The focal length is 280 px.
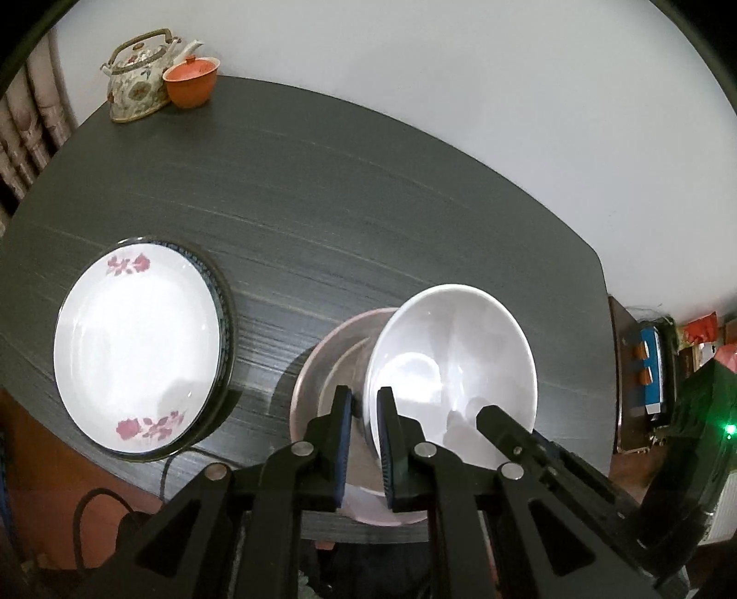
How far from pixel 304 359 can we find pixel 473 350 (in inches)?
5.63

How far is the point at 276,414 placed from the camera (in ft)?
0.723

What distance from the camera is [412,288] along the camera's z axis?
30.3 cm

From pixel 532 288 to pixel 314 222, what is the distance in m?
0.331

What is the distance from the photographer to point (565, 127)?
30.7 centimetres

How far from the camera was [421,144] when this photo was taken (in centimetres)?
39.5

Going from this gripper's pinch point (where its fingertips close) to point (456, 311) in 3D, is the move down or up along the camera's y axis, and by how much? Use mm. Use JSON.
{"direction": "up", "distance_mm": 37}

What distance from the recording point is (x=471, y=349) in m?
0.169

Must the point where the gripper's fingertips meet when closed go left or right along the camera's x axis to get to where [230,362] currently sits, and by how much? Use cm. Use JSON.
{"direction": "left", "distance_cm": 10.0}

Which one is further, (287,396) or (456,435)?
(287,396)

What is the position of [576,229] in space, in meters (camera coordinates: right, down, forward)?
(0.503, -0.200, 0.505)

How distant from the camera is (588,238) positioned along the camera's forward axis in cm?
51.4

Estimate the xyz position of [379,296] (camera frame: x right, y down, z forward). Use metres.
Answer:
(0.016, -0.019, 0.286)

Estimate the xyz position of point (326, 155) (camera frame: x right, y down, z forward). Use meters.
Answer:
(-0.047, -0.203, 0.321)

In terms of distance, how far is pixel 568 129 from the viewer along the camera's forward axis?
0.308m

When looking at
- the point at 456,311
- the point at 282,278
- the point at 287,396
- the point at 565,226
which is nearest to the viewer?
the point at 456,311

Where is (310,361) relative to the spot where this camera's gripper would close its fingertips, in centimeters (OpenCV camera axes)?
(-3.2, -0.7, 3.5)

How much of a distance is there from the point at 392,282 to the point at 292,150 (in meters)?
0.212

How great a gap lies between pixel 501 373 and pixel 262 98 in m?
0.474

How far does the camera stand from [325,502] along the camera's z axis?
6.4cm

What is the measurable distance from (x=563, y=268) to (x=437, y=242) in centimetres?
30.9

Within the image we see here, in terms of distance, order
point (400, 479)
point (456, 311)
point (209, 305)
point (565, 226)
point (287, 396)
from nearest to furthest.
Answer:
point (400, 479) < point (456, 311) < point (209, 305) < point (287, 396) < point (565, 226)

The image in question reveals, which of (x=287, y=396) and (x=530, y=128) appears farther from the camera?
(x=530, y=128)

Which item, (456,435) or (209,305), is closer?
(456,435)

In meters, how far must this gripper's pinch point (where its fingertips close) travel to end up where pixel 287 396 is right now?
0.122

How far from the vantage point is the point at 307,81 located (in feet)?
1.128

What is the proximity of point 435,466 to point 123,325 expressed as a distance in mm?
261
